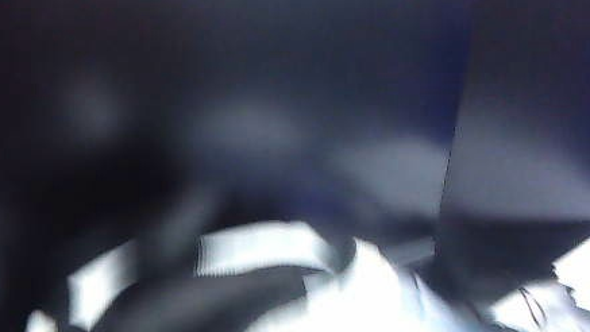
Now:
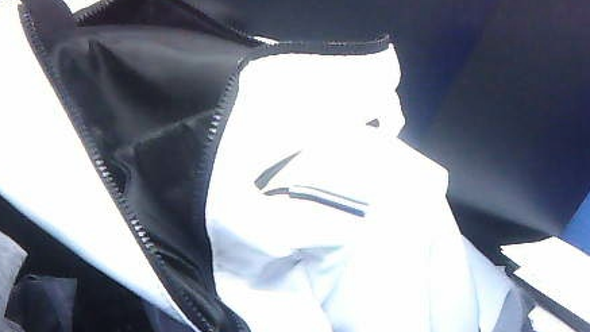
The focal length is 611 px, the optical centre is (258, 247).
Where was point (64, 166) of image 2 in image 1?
out of view
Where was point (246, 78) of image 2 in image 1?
out of view
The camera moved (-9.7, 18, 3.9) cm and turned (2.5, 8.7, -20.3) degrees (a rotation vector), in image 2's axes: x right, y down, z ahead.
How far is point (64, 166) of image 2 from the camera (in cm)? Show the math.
Match in image 1: out of view, so can't triangulate
Depth ≈ 30.6 cm
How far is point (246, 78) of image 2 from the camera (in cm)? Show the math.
Match in image 1: out of view, so can't triangulate
Depth ≈ 35.4 cm
